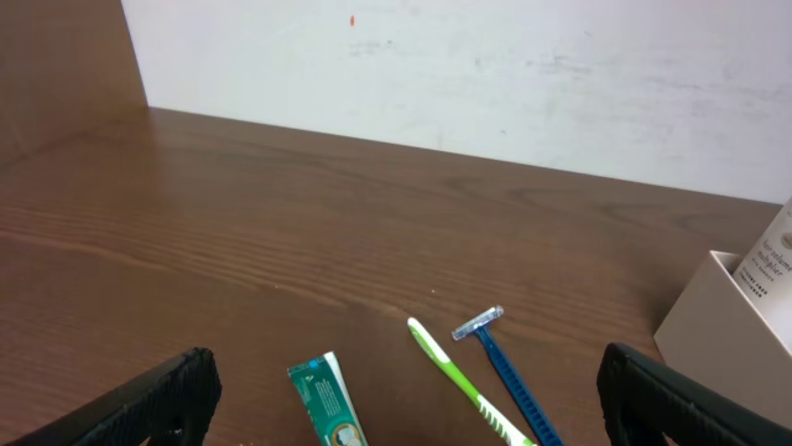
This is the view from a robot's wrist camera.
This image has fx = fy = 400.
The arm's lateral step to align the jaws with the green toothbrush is 6.5 centimeters to the right.
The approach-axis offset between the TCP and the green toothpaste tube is 12.1 centimeters.
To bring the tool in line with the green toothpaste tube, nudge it left.
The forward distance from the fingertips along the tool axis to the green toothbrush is 9.4 centimeters.
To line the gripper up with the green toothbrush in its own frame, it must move 14.8 centimeters down.
